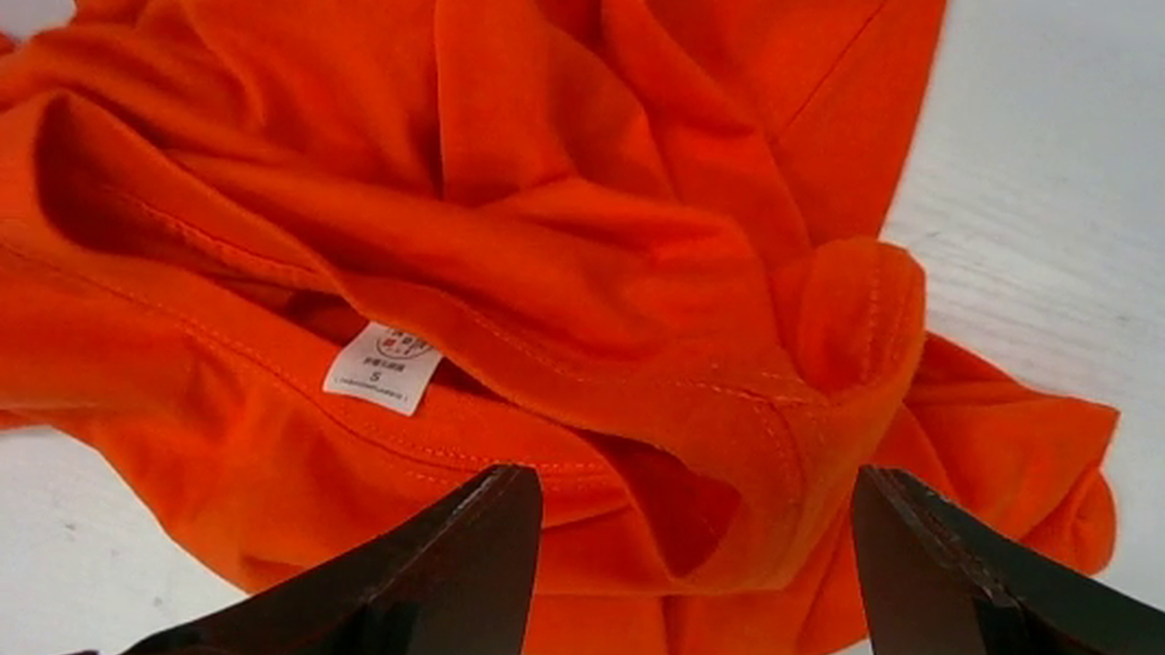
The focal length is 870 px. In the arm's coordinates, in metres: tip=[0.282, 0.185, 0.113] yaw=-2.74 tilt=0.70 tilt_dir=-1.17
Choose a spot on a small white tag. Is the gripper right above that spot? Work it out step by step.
Small white tag: at (386, 366)
Going straight down, the gripper lands at: (694, 461)
Error right in the picture ~ -0.077 m
Error up in the picture ~ 0.010 m
Picture right, in the arm's axes = (cos(yaw), sin(yaw)) = (cos(-2.74), sin(-2.74)) = (-0.920, -0.391)
Picture up, in the arm's axes = (-sin(yaw), cos(yaw)) = (0.391, -0.920)
Move = error right * picture right + error up * picture up = -0.077 * (-0.920, -0.391) + 0.010 * (0.391, -0.920) = (0.075, 0.021) m
New position = tip + move = (0.282, 0.185) + (0.075, 0.021) = (0.357, 0.206) m
Length of the move = sqrt(0.075**2 + 0.021**2) = 0.078 m
Lined up (within 0.02 m)? 0.078 >= 0.02, so no
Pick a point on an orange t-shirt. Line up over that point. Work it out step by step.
Orange t-shirt: at (557, 110)
Going straight down, the gripper lands at: (694, 461)
Error right in the picture ~ -0.034 m
Error up in the picture ~ 0.072 m
Picture right, in the arm's axes = (cos(yaw), sin(yaw)) = (cos(-2.74), sin(-2.74)) = (-0.920, -0.391)
Picture up, in the arm's axes = (-sin(yaw), cos(yaw)) = (0.391, -0.920)
Move = error right * picture right + error up * picture up = -0.034 * (-0.920, -0.391) + 0.072 * (0.391, -0.920) = (0.059, -0.053) m
New position = tip + move = (0.282, 0.185) + (0.059, -0.053) = (0.341, 0.132) m
Length of the move = sqrt(0.059**2 + (-0.053)**2) = 0.079 m
Lined up already (within 0.02 m)? 0.079 >= 0.02, so no
